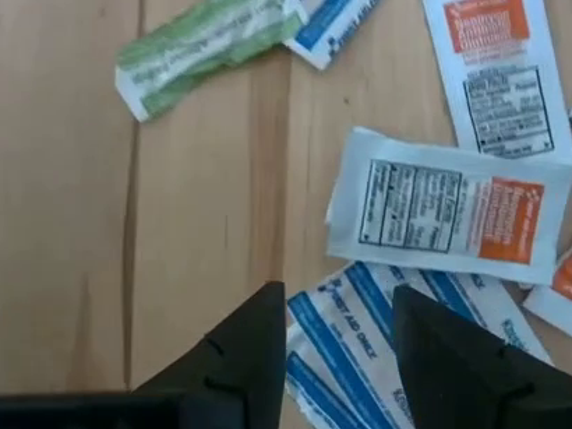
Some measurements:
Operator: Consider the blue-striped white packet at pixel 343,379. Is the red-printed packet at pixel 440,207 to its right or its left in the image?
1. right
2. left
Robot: 1
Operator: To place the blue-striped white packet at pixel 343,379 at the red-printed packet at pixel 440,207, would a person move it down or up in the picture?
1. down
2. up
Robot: 2
